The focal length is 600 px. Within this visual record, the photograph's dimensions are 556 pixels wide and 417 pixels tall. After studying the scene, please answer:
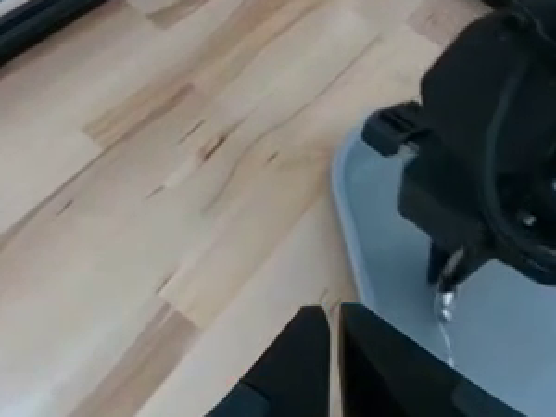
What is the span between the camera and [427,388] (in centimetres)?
7.2

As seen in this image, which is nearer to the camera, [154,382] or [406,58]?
[154,382]

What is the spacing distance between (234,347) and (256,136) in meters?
0.17

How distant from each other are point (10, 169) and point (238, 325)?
178 millimetres

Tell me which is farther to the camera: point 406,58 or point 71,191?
point 406,58

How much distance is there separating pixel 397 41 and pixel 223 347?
34.7 centimetres

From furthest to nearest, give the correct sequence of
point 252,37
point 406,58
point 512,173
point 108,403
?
point 406,58 → point 252,37 → point 108,403 → point 512,173

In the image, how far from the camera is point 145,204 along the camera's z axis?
40.2cm

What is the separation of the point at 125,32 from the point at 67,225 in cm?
17.7

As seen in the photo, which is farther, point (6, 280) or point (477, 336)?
point (477, 336)

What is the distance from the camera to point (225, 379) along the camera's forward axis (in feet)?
1.17

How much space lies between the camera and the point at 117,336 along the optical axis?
1.155 ft

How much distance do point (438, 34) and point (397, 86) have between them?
0.321ft

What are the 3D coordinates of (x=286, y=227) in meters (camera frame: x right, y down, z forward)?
(0.006, 0.014, 0.426)

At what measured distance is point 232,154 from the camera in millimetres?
444

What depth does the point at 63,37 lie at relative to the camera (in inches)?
17.84

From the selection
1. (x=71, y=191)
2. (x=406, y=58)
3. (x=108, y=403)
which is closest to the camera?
(x=108, y=403)

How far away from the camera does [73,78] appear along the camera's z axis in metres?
0.44

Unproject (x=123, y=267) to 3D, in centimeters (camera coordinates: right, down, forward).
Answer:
(-9.7, 3.7, 37.5)

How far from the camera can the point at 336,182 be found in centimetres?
42.9

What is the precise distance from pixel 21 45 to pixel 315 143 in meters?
0.23

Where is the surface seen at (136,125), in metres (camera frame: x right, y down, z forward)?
(-0.102, -0.059, 0.433)

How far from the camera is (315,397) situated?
0.07 metres
